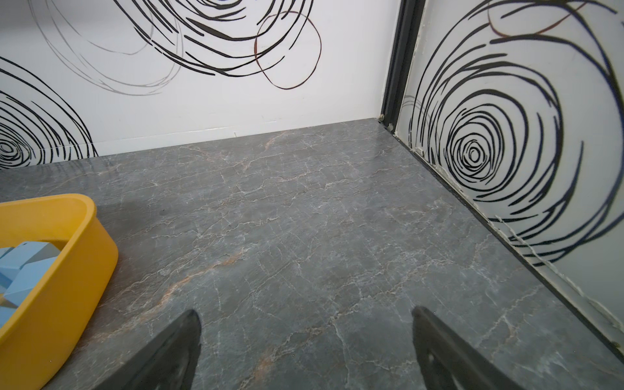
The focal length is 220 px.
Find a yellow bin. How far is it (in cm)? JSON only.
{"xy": [57, 306], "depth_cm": 15.9}
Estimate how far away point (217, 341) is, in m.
0.18
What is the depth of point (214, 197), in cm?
30.9
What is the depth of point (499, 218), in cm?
29.5
